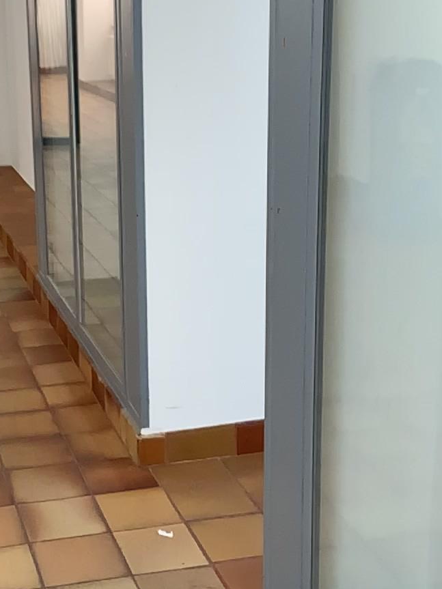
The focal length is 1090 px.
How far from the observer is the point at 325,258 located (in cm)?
237

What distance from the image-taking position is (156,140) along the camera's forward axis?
346 cm

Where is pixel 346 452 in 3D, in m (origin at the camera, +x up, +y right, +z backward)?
(-0.36, 0.28, -2.51)

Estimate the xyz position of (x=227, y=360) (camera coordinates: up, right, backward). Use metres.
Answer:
(-0.22, 0.02, -3.70)

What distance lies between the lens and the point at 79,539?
316cm

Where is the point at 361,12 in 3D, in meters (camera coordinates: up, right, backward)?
(0.57, 0.28, -2.24)

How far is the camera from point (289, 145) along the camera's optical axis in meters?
2.23

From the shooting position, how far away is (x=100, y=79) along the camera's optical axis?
4.17m

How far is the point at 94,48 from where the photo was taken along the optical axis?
4.24 metres

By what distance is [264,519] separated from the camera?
2444 mm

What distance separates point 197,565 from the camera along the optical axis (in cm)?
306

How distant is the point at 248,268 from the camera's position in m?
3.59
